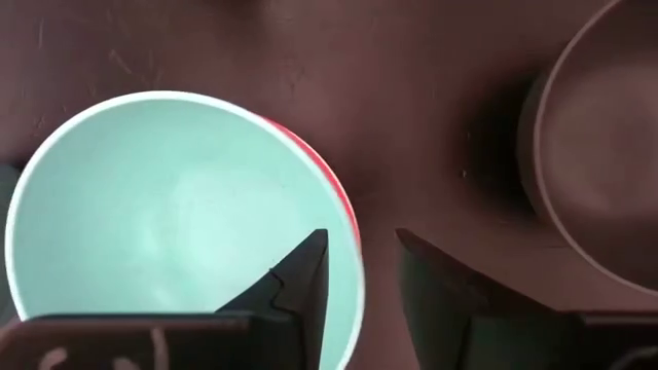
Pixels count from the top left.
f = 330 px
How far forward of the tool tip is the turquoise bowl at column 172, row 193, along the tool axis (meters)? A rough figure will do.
0.09 m
